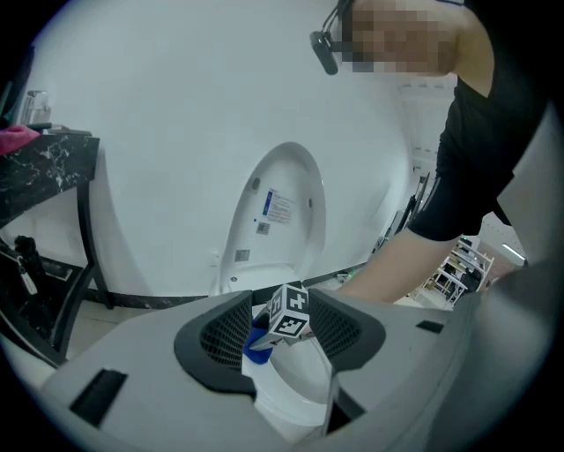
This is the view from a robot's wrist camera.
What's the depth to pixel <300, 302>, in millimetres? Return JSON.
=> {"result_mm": 251}
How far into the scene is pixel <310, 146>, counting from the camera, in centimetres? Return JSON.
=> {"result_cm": 53.3}
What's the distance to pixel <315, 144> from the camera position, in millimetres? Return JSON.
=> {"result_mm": 542}
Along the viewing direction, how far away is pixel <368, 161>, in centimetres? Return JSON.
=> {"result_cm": 79.5}
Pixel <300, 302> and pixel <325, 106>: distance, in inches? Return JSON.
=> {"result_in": 30.1}
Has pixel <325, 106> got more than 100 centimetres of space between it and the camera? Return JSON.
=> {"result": false}
